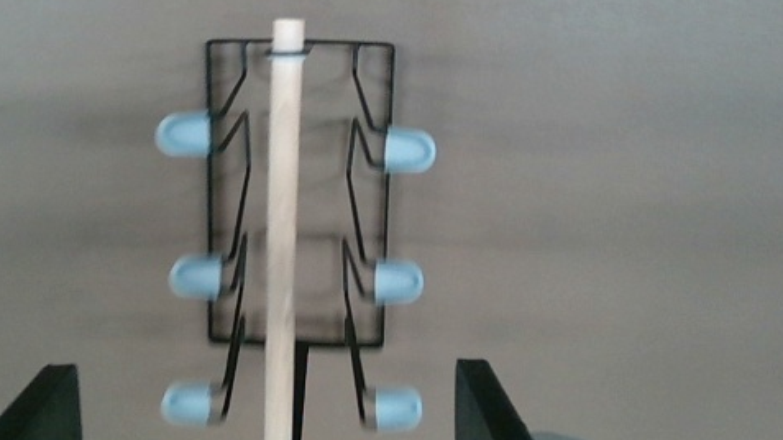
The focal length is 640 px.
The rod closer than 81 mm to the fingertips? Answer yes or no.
no
